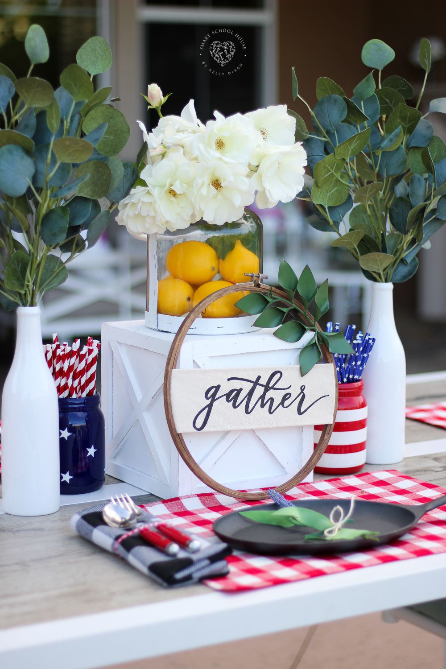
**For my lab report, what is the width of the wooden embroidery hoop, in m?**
0.24

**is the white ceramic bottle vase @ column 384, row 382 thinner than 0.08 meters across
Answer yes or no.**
yes

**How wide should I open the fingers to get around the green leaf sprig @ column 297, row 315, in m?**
0.13

